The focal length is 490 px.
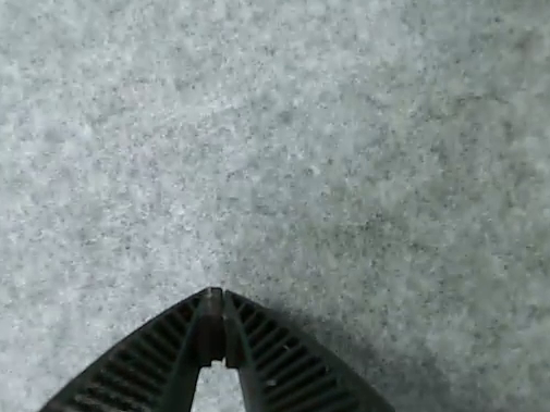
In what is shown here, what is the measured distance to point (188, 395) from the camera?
10.3 cm

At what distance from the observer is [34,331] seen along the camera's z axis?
142mm

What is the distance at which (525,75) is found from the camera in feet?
0.420

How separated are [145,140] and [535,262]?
107mm

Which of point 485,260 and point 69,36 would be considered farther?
point 69,36

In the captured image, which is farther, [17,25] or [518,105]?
[17,25]

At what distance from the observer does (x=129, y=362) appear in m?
0.096

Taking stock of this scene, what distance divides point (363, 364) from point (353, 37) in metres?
0.086

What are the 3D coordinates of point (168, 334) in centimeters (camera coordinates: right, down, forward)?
(-2.3, 2.8, 10.8)

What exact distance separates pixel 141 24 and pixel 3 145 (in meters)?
0.057

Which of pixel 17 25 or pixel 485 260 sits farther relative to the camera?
pixel 17 25

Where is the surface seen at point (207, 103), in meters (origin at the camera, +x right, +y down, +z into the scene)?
(-0.019, -0.029, 0.141)

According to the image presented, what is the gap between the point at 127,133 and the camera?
14.4 centimetres

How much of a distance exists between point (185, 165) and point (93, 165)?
2.9 centimetres

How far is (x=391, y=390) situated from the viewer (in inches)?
4.95

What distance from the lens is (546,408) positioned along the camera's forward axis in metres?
0.120

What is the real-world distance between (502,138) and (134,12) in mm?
109

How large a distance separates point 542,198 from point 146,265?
104 millimetres

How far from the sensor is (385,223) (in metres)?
0.130

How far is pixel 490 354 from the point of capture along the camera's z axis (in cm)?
12.3

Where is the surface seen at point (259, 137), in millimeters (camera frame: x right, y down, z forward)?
(-4, -19, 138)
